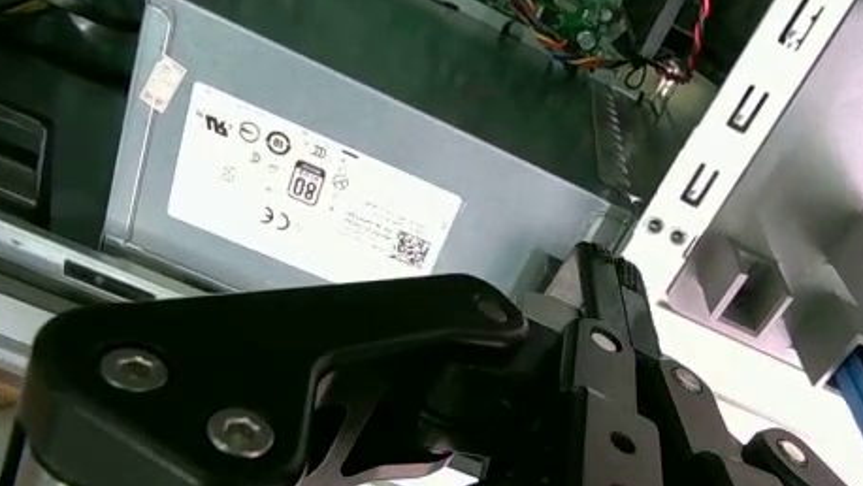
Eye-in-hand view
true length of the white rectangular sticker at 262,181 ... 7.7 centimeters
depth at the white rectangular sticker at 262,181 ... 21.1 centimeters
